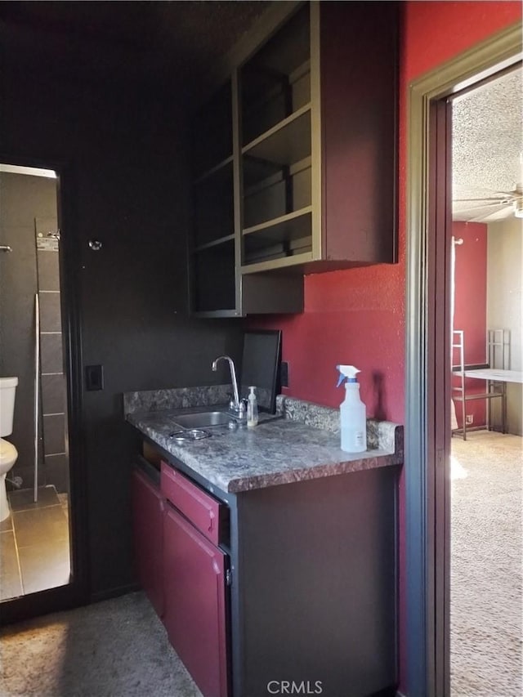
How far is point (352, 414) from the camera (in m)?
1.622
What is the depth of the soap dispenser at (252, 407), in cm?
207.8
